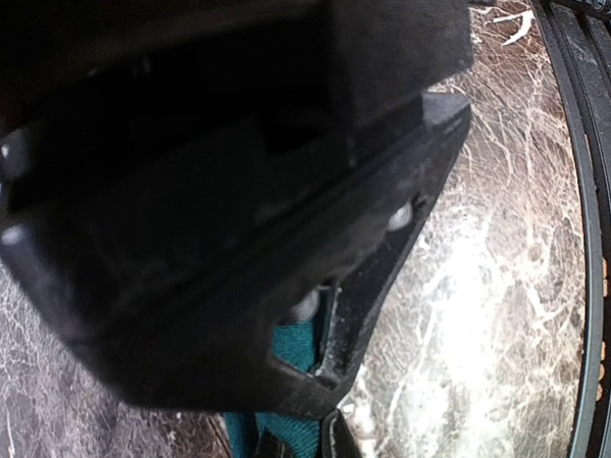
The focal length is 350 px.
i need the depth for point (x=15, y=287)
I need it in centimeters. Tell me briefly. About 13.3 cm from the camera.
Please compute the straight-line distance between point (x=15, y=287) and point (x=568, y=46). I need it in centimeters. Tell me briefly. Around 34.2 cm, point to point.
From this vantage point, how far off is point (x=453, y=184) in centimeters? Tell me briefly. Roughly 13.1 cm from the viewpoint.
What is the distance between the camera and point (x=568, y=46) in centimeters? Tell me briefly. Approximately 15.4 cm.
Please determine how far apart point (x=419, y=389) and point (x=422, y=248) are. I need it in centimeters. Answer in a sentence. I get 5.0 cm.
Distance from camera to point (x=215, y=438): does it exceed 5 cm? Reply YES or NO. YES
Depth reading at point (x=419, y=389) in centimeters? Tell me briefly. Around 10.7 cm.
